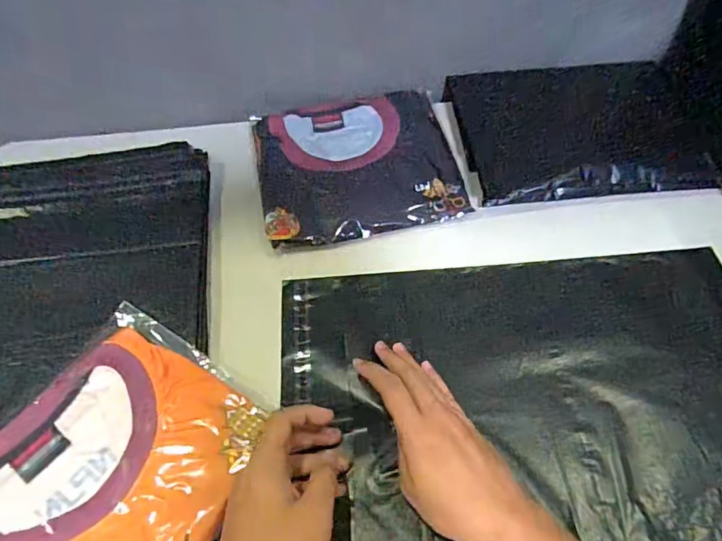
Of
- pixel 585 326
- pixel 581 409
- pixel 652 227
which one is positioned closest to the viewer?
pixel 581 409

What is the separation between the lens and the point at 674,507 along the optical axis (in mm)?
392

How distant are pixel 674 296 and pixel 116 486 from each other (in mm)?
552

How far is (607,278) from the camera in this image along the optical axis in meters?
0.522

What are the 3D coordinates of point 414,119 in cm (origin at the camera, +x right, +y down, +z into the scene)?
(7.0, -20.0, 64.0)

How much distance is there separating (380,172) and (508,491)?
0.372 metres

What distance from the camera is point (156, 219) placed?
1.783ft

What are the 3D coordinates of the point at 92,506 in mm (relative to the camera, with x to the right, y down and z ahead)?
(-207, 182, 373)

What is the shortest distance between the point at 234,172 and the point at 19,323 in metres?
0.281

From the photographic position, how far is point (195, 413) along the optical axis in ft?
1.375

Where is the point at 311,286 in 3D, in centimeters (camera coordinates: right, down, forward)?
(-5.4, 1.7, 52.3)

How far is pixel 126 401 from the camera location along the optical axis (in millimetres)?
416

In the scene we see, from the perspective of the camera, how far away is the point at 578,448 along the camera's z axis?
425 mm

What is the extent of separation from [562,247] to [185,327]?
1.369ft

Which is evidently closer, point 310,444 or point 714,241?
point 310,444

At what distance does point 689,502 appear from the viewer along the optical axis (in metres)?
0.393

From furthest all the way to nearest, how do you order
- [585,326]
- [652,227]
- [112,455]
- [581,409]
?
[652,227] > [585,326] > [581,409] > [112,455]

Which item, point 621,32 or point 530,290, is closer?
point 530,290

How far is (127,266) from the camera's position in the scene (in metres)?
0.507

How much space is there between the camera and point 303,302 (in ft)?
1.682

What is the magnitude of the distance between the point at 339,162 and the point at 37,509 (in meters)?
0.447

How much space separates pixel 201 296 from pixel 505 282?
32.4cm

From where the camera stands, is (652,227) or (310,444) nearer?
(310,444)
